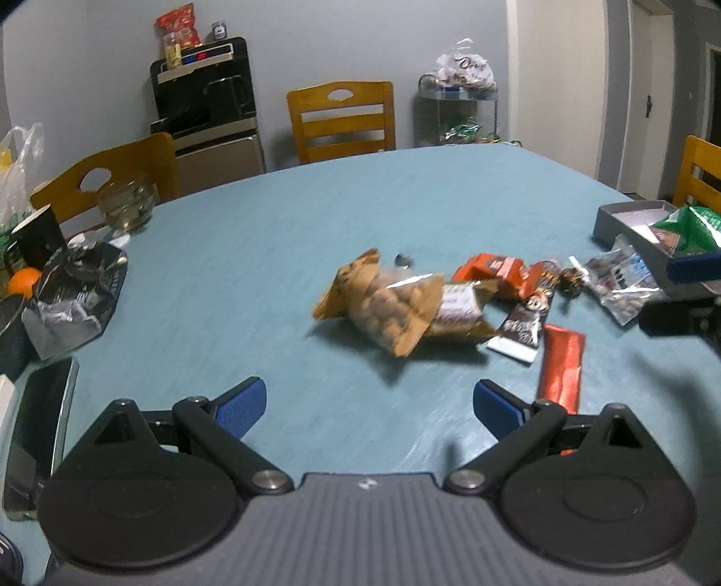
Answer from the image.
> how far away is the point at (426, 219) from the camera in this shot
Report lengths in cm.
approx. 37.3 cm
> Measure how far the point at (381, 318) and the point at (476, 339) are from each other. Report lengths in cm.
approx. 6.4 cm
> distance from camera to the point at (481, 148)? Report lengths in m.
approx. 0.638 m
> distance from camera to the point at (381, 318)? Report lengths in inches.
approx. 8.2 in
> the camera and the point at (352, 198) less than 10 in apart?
no
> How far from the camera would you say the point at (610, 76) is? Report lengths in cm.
approx. 141.4 cm
